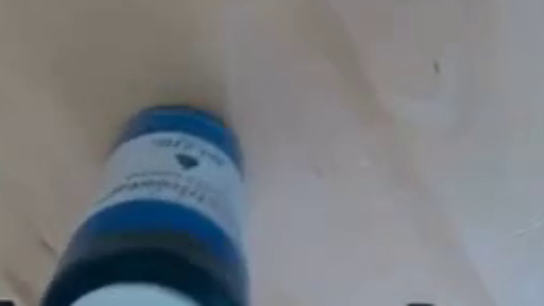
Operator: Verify: the spot at pixel (30, 86) has smaller depth from the camera than the spot at pixel (147, 256).
Robot: no
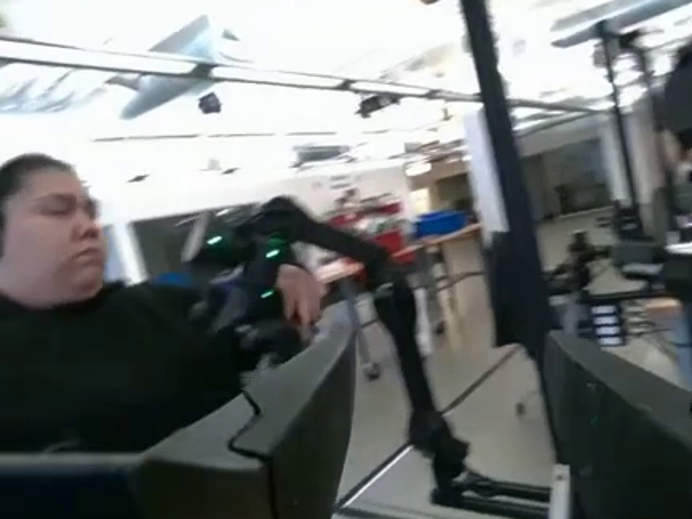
Operator: Verify: the spot at pixel (515, 174) has smaller depth from the camera than the spot at pixel (595, 112).
Robot: yes
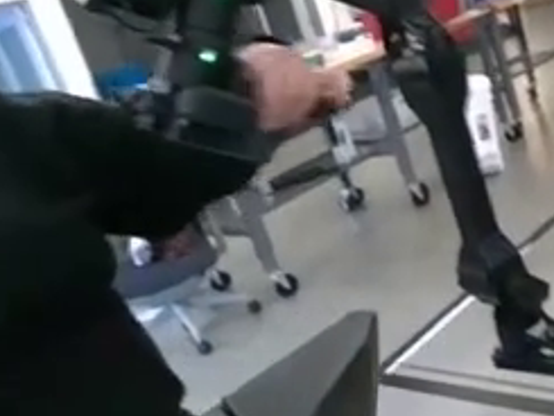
Operator: Verify: the spot at pixel (401, 344) has smaller depth from the camera than the spot at pixel (222, 310).
Robot: yes
